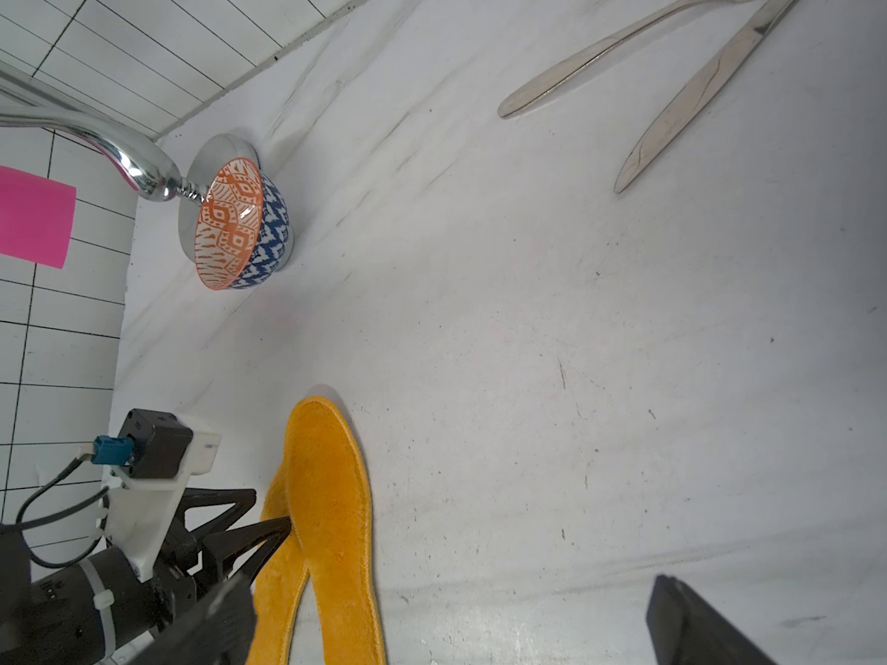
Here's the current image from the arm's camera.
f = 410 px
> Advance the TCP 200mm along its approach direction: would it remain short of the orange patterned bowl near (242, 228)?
yes
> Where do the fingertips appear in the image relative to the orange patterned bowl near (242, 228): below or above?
In the image, the fingertips are below the orange patterned bowl near (242, 228).
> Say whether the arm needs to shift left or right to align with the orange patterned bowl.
My answer: left.
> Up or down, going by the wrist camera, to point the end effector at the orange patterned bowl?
Up, toward the orange patterned bowl.
